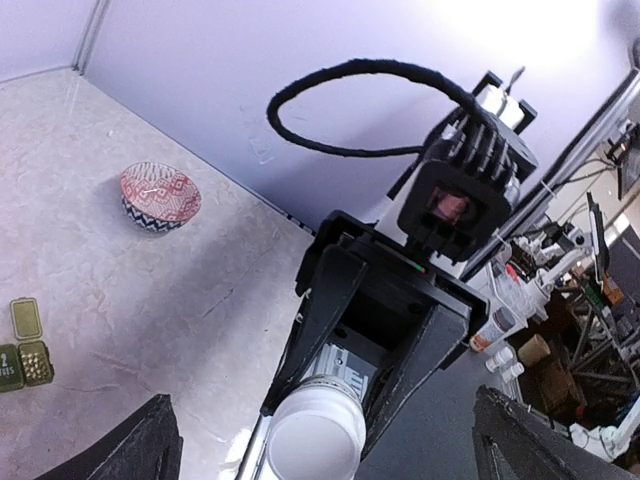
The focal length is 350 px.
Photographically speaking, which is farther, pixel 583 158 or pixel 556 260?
pixel 556 260

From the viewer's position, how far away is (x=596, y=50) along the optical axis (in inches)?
18.45

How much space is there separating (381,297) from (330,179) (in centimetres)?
56.4

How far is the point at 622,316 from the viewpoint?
270.6cm

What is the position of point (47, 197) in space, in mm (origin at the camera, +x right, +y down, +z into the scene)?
(-361, -57, 366)

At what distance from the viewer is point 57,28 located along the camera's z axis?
50.7 cm

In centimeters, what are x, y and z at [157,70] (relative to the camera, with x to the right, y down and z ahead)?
(-35.6, -37.0, 65.1)

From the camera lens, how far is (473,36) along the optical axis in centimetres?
52.3

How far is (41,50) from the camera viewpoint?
50.5 cm

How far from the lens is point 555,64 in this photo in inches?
20.00

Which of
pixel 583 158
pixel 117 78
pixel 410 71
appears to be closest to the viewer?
pixel 410 71

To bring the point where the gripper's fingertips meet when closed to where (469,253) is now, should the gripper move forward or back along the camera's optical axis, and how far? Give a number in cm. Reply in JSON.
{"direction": "forward", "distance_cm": 3.6}

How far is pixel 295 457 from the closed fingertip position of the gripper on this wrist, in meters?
0.016

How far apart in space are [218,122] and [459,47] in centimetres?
49.9

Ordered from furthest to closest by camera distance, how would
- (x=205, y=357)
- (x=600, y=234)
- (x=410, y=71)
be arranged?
(x=600, y=234) > (x=205, y=357) > (x=410, y=71)

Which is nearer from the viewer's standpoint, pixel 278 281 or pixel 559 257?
pixel 278 281

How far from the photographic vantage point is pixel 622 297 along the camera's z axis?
2.698 metres

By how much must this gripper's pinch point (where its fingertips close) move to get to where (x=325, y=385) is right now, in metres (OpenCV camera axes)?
(0.000, 0.003, 0.029)

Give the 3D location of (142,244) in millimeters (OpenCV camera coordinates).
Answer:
(-234, 5, 423)

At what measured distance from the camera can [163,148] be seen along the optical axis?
0.595 meters

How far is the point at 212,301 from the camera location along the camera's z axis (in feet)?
1.404

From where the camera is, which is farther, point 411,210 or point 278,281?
point 278,281

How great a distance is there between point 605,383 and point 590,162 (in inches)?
125.95

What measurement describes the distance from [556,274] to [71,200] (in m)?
1.399

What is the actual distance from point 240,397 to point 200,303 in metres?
0.128

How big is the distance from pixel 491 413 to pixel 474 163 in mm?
75

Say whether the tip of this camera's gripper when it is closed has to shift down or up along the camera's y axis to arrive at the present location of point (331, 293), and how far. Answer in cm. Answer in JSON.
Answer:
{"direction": "up", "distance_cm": 2.8}
